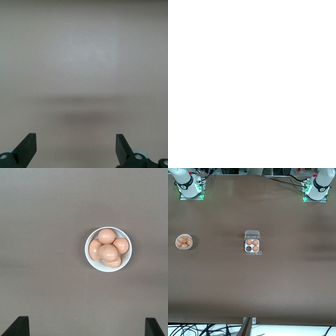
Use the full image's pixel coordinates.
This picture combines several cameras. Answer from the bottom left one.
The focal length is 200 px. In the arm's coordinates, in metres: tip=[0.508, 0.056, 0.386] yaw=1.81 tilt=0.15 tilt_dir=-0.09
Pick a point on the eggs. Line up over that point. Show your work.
Eggs: at (108, 251)
Spot straight below the gripper: (102, 239)
Offset right in the image ≈ 0.017 m
Offset up in the image ≈ -0.025 m
Image right, in the arm's axes = (cos(yaw), sin(yaw)) = (cos(1.81), sin(1.81)) = (-0.237, 0.972)
Image up, in the arm's axes = (-sin(yaw), cos(yaw)) = (-0.972, -0.237)
Move = offset right × image right + offset up × image up = 0.017 × (-0.237, 0.972) + (-0.025) × (-0.972, -0.237) = (0.020, 0.022) m
New position = tip + move = (0.508, 0.056) + (0.020, 0.022) = (0.528, 0.078) m
Length of the move = √(0.020² + 0.022²) = 0.030 m
Lined up before the move (within 0.02 m)? 0.030 ≥ 0.02, so no
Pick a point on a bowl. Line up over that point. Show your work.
Bowl: at (87, 254)
Spot straight below the gripper: (102, 239)
Offset right in the image ≈ -0.038 m
Offset up in the image ≈ -0.043 m
Image right, in the arm's axes = (cos(yaw), sin(yaw)) = (cos(1.81), sin(1.81)) = (-0.237, 0.972)
Image up, in the arm's axes = (-sin(yaw), cos(yaw)) = (-0.972, -0.237)
Move = offset right × image right + offset up × image up = -0.038 × (-0.237, 0.972) + (-0.043) × (-0.972, -0.237) = (0.051, -0.027) m
New position = tip + move = (0.508, 0.056) + (0.051, -0.027) = (0.559, 0.029) m
Length of the move = √(0.051² + (-0.027)²) = 0.058 m
Lined up before the move (within 0.02 m)? 0.058 ≥ 0.02, so no
